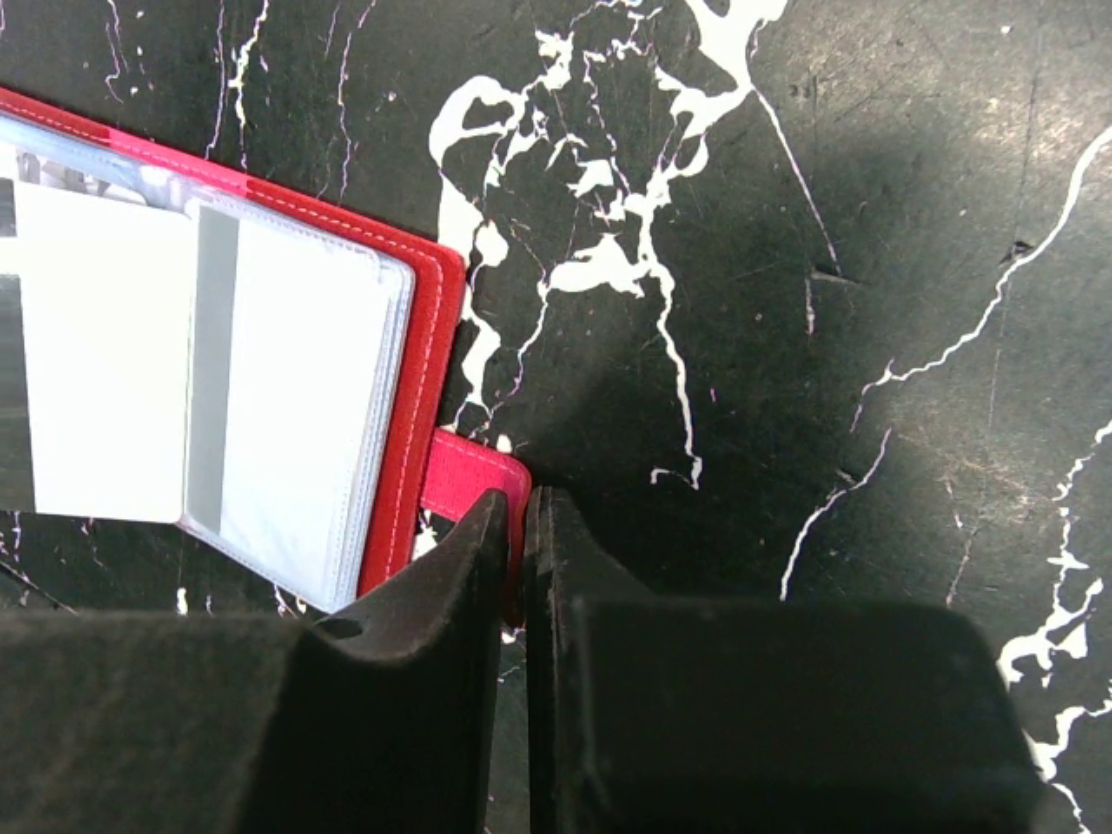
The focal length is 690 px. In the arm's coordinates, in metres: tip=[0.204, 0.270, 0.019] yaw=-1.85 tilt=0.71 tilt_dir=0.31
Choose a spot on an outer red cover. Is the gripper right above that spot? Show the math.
Outer red cover: pixel (438, 296)
Spot straight below the gripper: (523, 497)
Offset right in the image ~ -0.018 m
Offset up in the image ~ 0.043 m
Image right, in the arm's axes = (cos(yaw), sin(yaw)) = (cos(-1.85), sin(-1.85)) = (-0.276, -0.961)
Image up, in the arm's axes = (-sin(yaw), cos(yaw)) = (0.961, -0.276)
Move = offset right * image right + offset up * image up = -0.018 * (-0.276, -0.961) + 0.043 * (0.961, -0.276) = (0.046, 0.005) m
New position = tip + move = (0.204, 0.270) + (0.046, 0.005) = (0.250, 0.275) m
Length of the move = sqrt(0.046**2 + 0.005**2) = 0.046 m
Lined up (within 0.02 m)? 0.046 >= 0.02, so no
